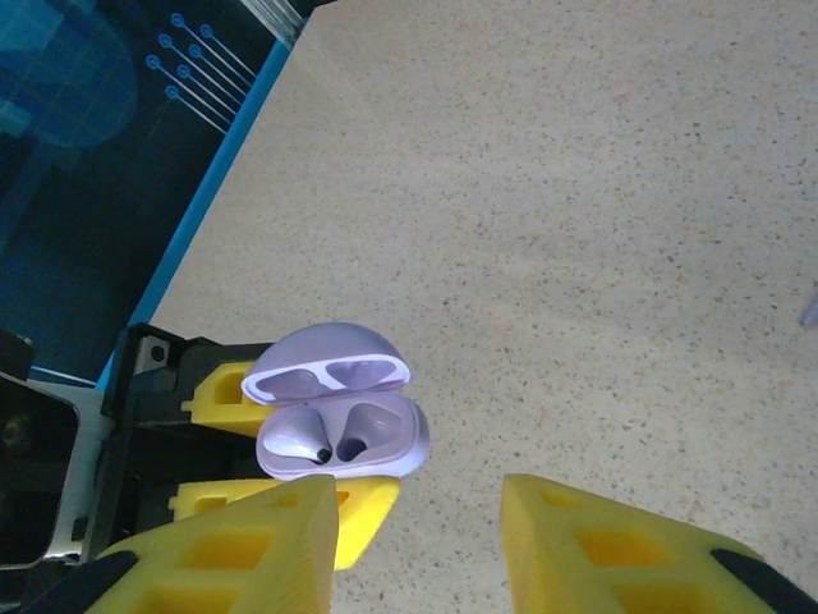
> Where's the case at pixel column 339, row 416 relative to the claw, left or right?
Left.
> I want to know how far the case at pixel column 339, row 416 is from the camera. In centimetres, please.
14.0cm.
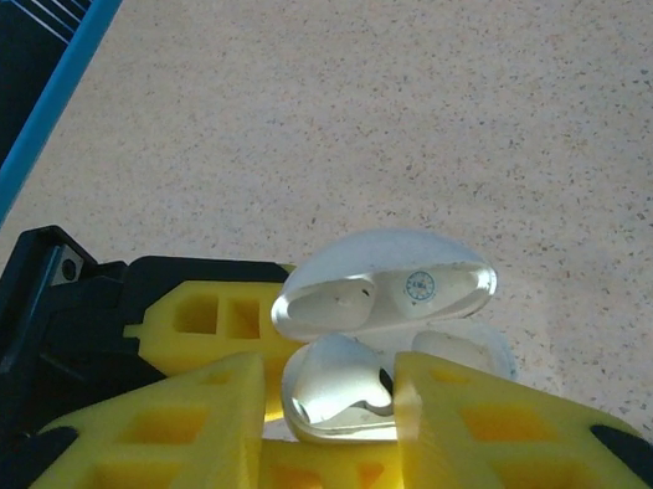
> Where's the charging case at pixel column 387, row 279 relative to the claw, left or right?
Right.
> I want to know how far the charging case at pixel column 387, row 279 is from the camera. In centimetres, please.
9.8cm.
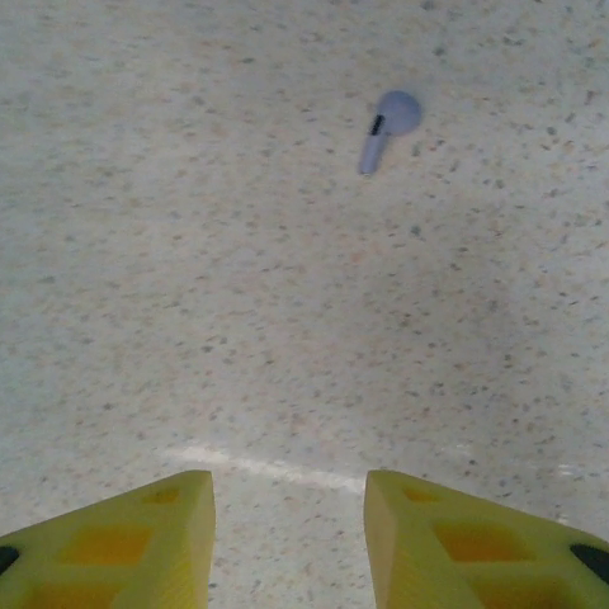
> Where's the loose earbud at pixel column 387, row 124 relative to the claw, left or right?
Right.
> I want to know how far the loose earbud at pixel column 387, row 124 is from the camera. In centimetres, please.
18.7cm.
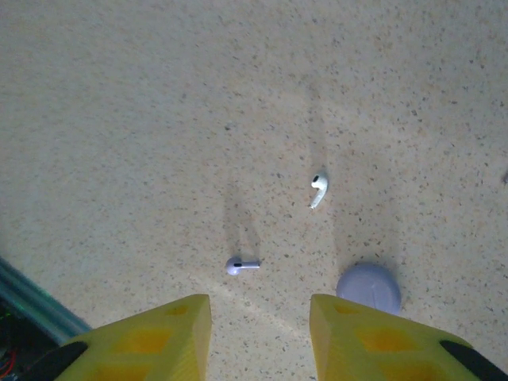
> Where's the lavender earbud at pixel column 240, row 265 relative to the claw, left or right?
Left.
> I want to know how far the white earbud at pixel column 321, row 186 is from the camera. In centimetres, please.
27.0cm.
